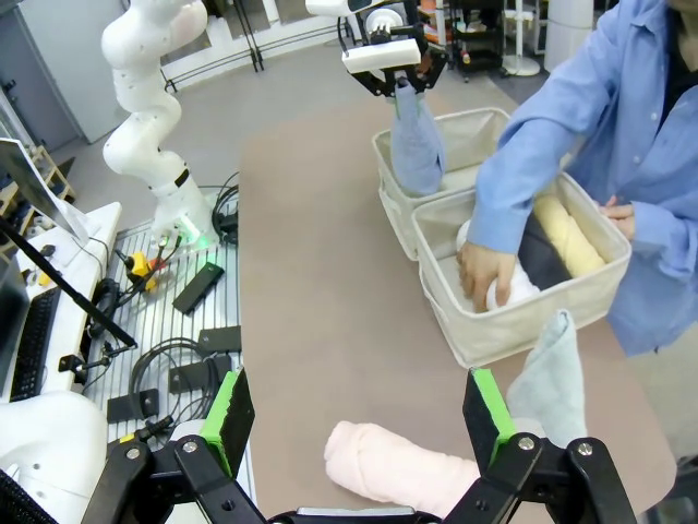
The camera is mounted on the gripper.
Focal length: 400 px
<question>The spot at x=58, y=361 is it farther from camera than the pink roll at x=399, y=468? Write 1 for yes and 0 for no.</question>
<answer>1</answer>
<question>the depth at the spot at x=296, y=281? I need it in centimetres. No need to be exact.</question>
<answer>Approximately 73 cm.</answer>
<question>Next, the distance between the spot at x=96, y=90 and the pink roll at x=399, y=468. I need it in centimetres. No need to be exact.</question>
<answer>Approximately 456 cm.</answer>
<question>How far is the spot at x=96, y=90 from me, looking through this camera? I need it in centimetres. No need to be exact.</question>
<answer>Approximately 331 cm.</answer>
